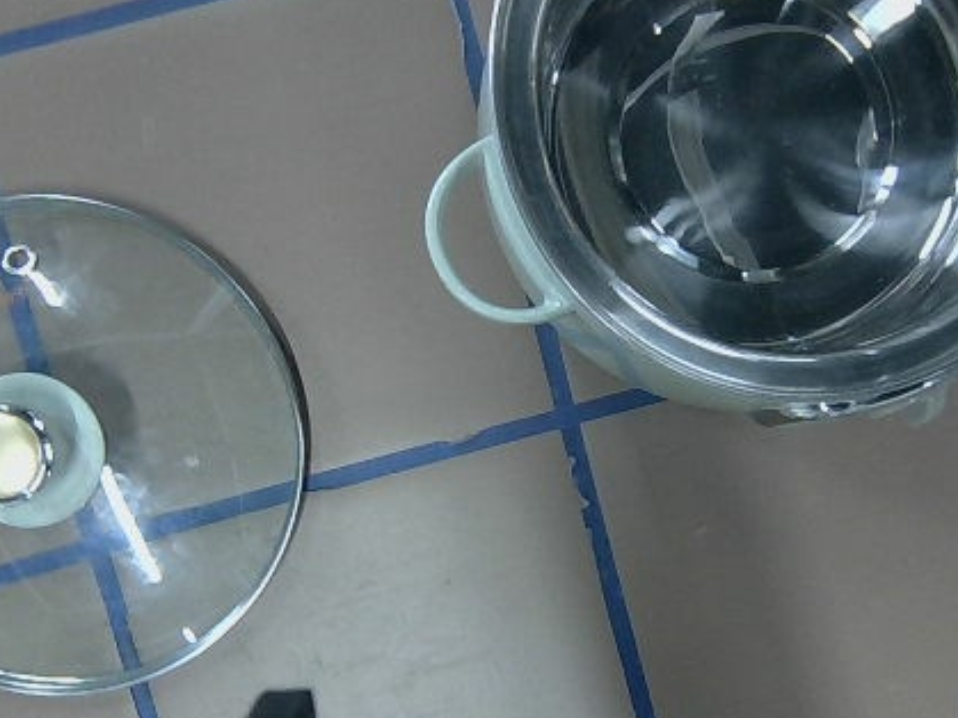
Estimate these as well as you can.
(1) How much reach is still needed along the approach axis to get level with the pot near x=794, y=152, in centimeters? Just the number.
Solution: 36.5
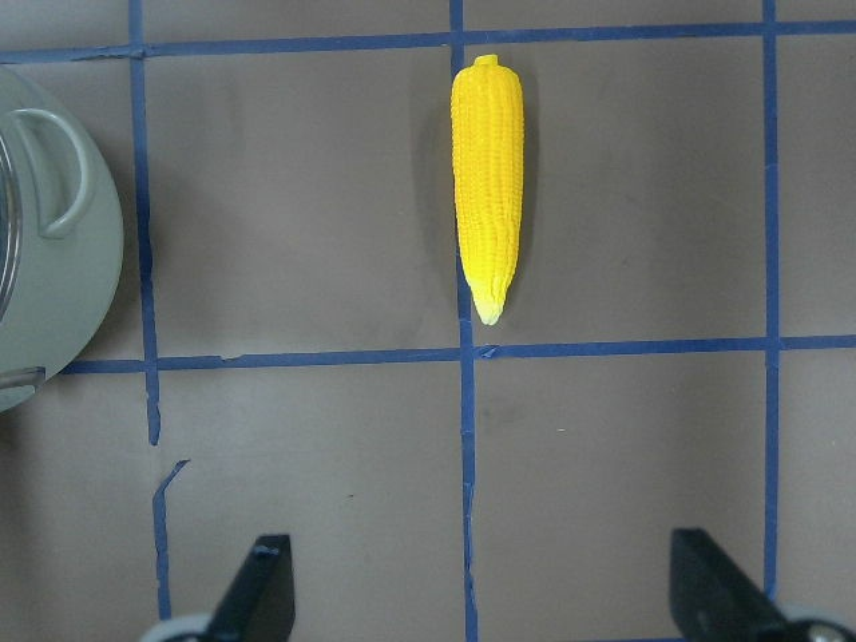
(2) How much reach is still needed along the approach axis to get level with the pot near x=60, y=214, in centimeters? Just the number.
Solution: 21.6
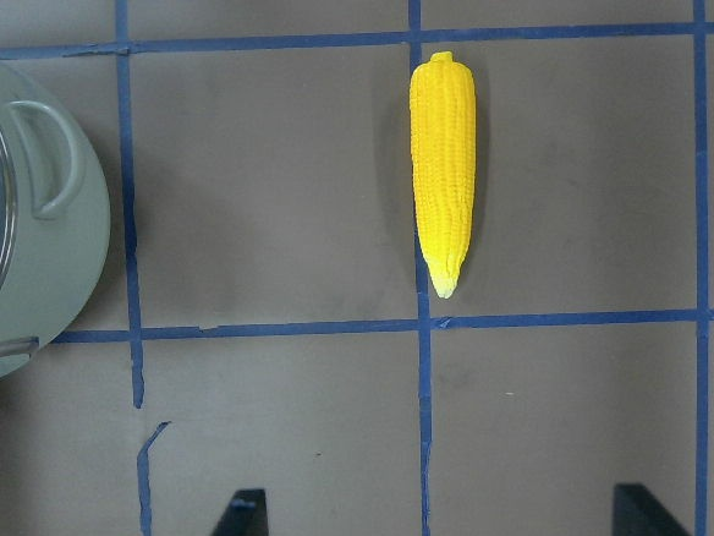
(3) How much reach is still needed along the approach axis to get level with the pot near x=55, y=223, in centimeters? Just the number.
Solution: 22.3
